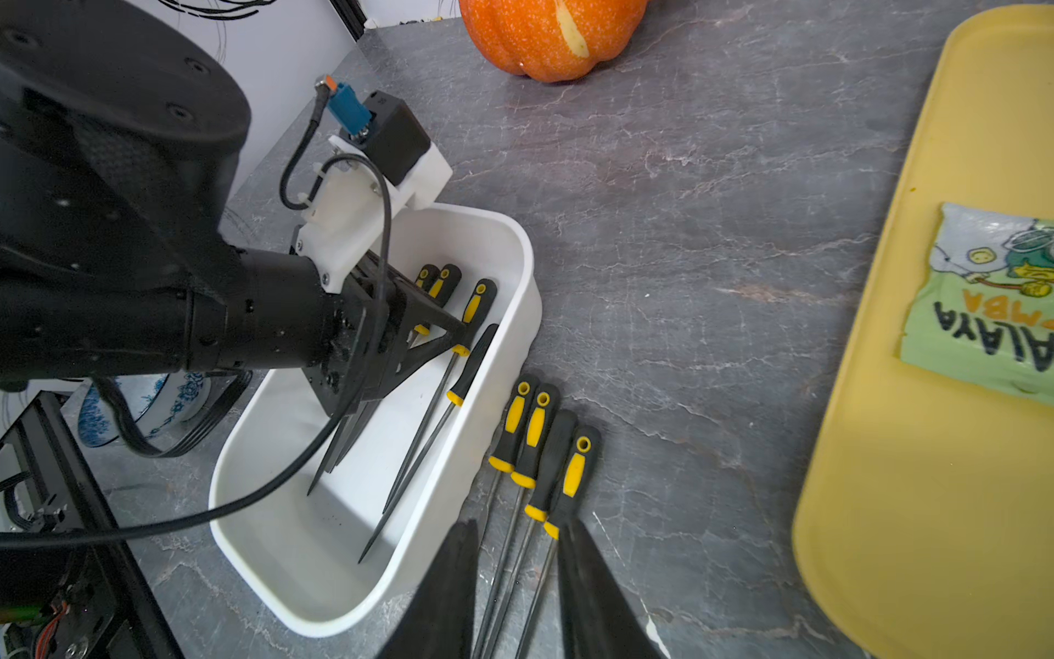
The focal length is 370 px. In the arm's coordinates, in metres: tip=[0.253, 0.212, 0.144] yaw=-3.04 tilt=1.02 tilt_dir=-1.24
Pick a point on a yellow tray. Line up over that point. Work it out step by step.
Yellow tray: pixel (924, 523)
Where the gripper would land: (605, 546)
Offset right in the image ≈ 0.143 m
Offset up in the image ≈ 0.009 m
Image right, in the arm's axes = (cos(yaw), sin(yaw)) = (cos(-3.04), sin(-3.04)) = (-0.995, -0.101)
Image up, in the arm's axes = (-sin(yaw), cos(yaw)) = (0.101, -0.995)
Move = offset right * image right + offset up * image up = 0.143 * (-0.995, -0.101) + 0.009 * (0.101, -0.995) = (-0.141, -0.023) m
Target = tip + move = (0.253, 0.212) + (-0.141, -0.023) = (0.112, 0.189) m
Distance to move = sqrt((-0.141)^2 + (-0.023)^2) = 0.143 m
Lined up before moving (within 0.02 m)? 0.143 >= 0.02, so no
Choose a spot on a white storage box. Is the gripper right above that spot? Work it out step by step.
White storage box: pixel (291, 543)
Where the gripper would land: (605, 546)
Offset right in the image ≈ -0.196 m
Offset up in the image ≈ 0.001 m
Image right, in the arm's axes = (cos(yaw), sin(yaw)) = (cos(-3.04), sin(-3.04)) = (-0.995, -0.101)
Image up, in the arm's axes = (-sin(yaw), cos(yaw)) = (0.101, -0.995)
Move = offset right * image right + offset up * image up = -0.196 * (-0.995, -0.101) + 0.001 * (0.101, -0.995) = (0.195, 0.019) m
Target = tip + move = (0.253, 0.212) + (0.195, 0.019) = (0.448, 0.231) m
Distance to move = sqrt(0.195^2 + 0.019^2) = 0.196 m
Lined up (within 0.02 m)? 0.196 >= 0.02, so no
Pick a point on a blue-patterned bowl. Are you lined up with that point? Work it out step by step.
Blue-patterned bowl: pixel (166, 396)
Where the gripper would land: (605, 546)
Offset right in the image ≈ -0.360 m
Offset up in the image ≈ 0.106 m
Image right, in the arm's axes = (cos(yaw), sin(yaw)) = (cos(-3.04), sin(-3.04)) = (-0.995, -0.101)
Image up, in the arm's axes = (-sin(yaw), cos(yaw)) = (0.101, -0.995)
Move = offset right * image right + offset up * image up = -0.360 * (-0.995, -0.101) + 0.106 * (0.101, -0.995) = (0.369, -0.069) m
Target = tip + move = (0.253, 0.212) + (0.369, -0.069) = (0.622, 0.143) m
Distance to move = sqrt(0.369^2 + (-0.069)^2) = 0.375 m
Lined up (within 0.02 m)? 0.375 >= 0.02, so no
